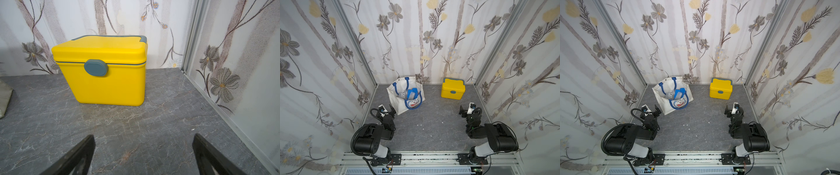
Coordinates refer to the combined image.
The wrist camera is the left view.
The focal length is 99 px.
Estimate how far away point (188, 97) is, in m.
0.310
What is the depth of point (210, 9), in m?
0.357
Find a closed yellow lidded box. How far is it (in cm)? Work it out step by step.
Position in the image: (109, 84)
Opposite edges: (60, 69), (145, 70)
Apparent size = sqrt((145 - 60)**2 + (70 - 69)**2) = 85 px
Physical size ~ 19.7 cm
Distance = focal length * physical size / apparent size = 99 * 19.7 / 85 = 22.9 cm
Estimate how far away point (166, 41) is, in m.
0.438
